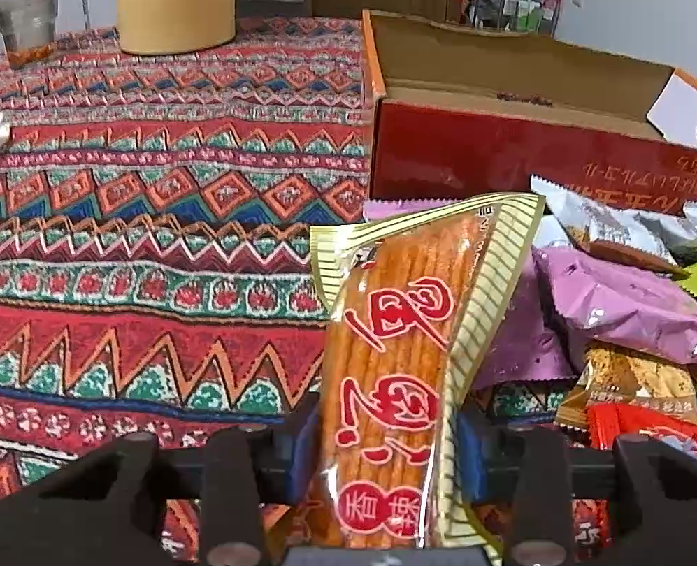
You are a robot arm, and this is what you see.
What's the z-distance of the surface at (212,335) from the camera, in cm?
The surface at (212,335) appears at a camera distance of 21.7 cm.
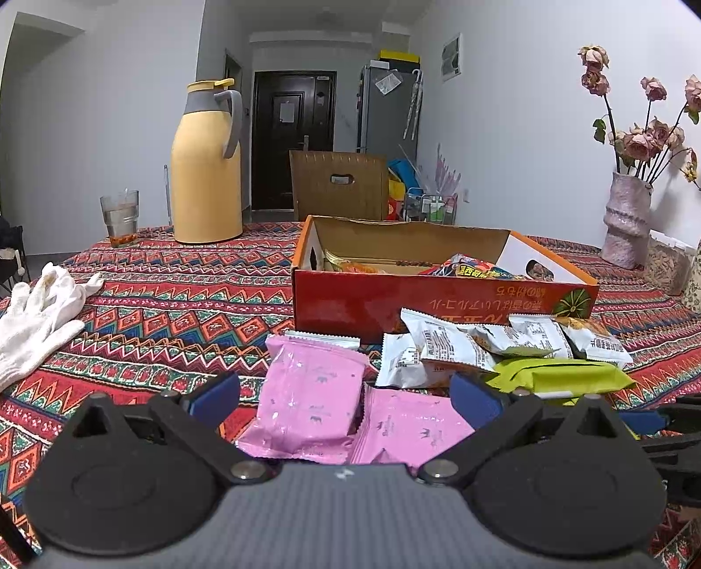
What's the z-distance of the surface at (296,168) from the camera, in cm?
The surface at (296,168) appears at a camera distance of 114.6 cm.
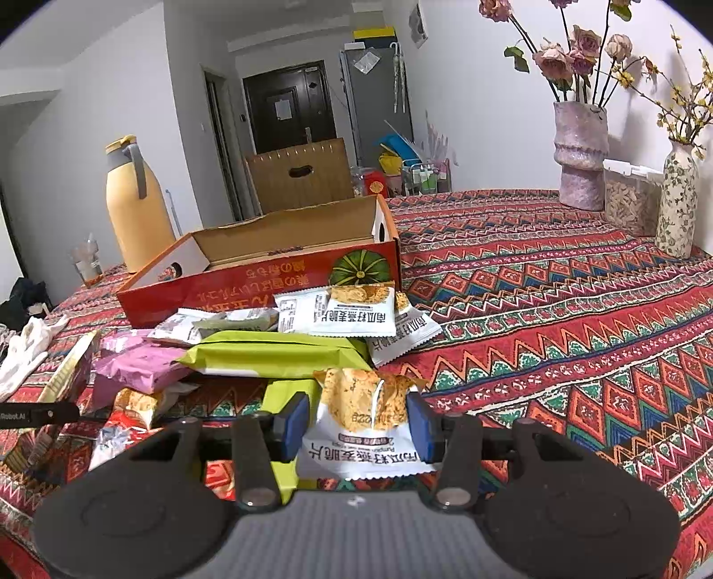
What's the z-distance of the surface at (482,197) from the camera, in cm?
The surface at (482,197) appears at a camera distance of 67.2 cm.
